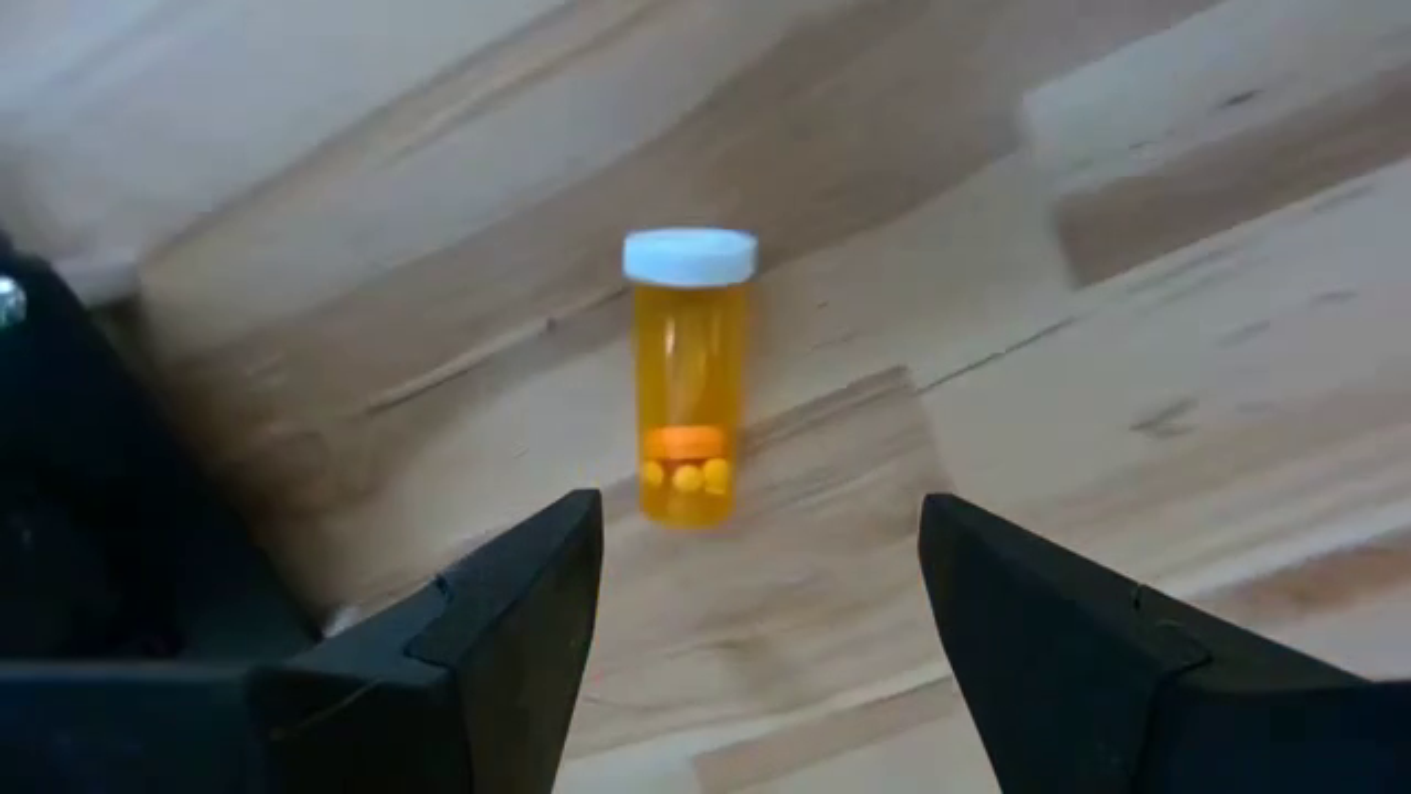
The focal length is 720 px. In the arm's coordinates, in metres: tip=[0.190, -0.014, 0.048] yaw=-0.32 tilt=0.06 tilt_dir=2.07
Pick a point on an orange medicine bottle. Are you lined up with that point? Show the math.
Orange medicine bottle: at (688, 265)
Spot straight below the gripper: (765, 407)
Gap right in the image ≈ -0.017 m
Gap up in the image ≈ 0.034 m
Image right, in the arm's axes = (cos(yaw), sin(yaw)) = (cos(-0.32), sin(-0.32)) = (0.949, -0.315)
Image up, in the arm's axes = (-sin(yaw), cos(yaw)) = (0.315, 0.949)
Move = gap right · image right + gap up · image up = -0.017 · (0.949, -0.315) + 0.034 · (0.315, 0.949) = (-0.005, 0.038) m
New position = tip + move = (0.190, -0.014) + (-0.005, 0.038) = (0.185, 0.024) m
Distance to move = √((-0.005)² + 0.038²) = 0.038 m
Lined up (within 0.02 m)? 0.038 ≥ 0.02, so no
